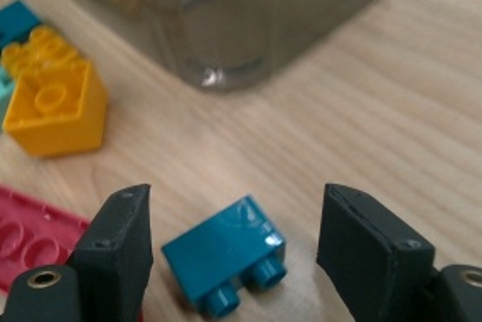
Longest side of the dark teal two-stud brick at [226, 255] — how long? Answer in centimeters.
roughly 3.2 cm

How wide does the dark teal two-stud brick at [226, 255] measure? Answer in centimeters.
roughly 2.1 cm

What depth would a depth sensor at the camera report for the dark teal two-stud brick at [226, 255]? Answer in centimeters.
roughly 10.6 cm

